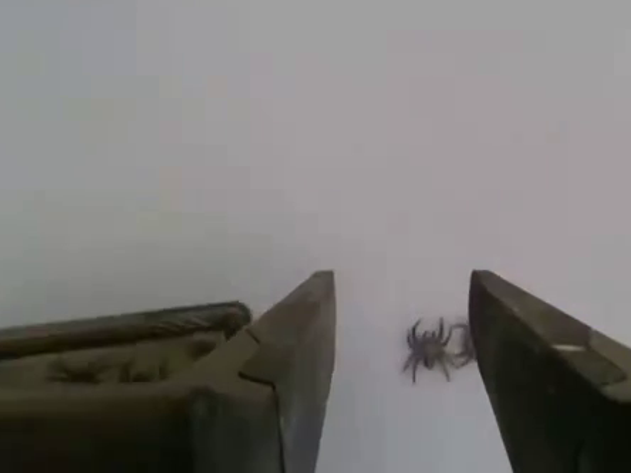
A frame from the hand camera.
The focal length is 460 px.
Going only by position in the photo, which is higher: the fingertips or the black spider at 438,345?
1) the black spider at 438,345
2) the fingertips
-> 2
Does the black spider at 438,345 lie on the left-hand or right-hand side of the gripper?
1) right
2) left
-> 1
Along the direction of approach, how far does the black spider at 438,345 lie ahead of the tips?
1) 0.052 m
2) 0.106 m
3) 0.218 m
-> 2
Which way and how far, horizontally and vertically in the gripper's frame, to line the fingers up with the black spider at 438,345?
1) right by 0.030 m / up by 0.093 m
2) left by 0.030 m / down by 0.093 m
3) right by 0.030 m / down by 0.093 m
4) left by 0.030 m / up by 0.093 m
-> 3
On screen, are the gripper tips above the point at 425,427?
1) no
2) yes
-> 2
